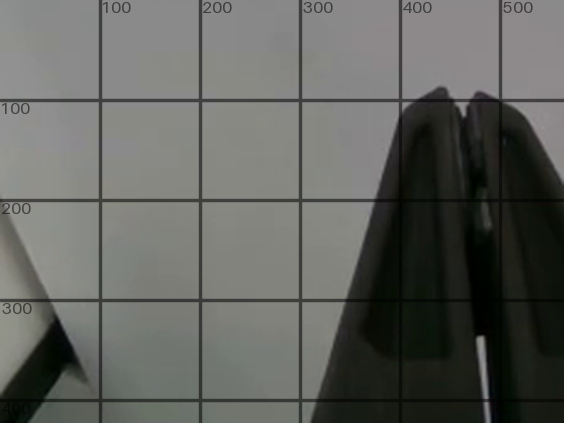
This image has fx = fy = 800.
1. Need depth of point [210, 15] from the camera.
Approx. 33.3 centimetres.
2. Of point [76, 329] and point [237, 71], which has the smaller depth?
Point [237, 71].
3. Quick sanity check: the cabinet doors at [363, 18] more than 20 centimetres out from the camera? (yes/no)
Yes.
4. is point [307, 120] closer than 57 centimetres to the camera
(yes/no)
Yes.
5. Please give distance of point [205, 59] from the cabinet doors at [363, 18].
Approx. 8.0 centimetres.
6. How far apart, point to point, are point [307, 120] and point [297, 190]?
Approx. 4.7 centimetres.
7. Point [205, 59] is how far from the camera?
Approx. 35.2 centimetres.
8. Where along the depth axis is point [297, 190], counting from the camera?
Approx. 39.1 centimetres.
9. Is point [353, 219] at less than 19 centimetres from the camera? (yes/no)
No.
